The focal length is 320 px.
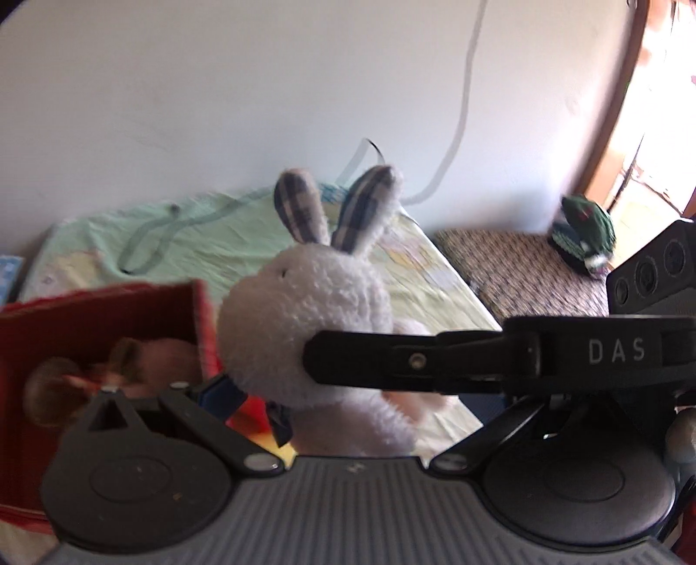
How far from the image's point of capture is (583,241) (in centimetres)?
89.4

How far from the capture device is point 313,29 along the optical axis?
1.461ft

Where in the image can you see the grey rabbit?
(313, 322)

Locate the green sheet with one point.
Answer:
(209,244)

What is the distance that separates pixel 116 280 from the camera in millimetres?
386

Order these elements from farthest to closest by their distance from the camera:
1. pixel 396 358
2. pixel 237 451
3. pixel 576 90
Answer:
pixel 576 90
pixel 396 358
pixel 237 451

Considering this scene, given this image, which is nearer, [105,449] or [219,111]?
[105,449]

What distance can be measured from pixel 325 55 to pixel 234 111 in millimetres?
199

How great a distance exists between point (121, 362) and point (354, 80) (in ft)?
2.017

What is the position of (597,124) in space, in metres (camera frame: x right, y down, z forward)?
(0.936, -0.650, 0.901)

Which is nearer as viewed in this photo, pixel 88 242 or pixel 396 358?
pixel 396 358

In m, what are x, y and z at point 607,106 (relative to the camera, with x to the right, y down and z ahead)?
(0.987, -0.729, 0.850)

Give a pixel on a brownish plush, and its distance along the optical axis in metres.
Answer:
(109, 374), 0.208 metres

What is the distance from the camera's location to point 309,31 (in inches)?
17.55

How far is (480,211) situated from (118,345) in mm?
1001

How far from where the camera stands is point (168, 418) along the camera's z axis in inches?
3.11

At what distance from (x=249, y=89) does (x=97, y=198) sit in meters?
0.372

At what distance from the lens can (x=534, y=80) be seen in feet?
2.235

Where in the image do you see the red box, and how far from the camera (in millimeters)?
(100, 313), 218 millimeters

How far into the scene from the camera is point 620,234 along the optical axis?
1785 millimetres

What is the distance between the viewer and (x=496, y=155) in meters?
0.833
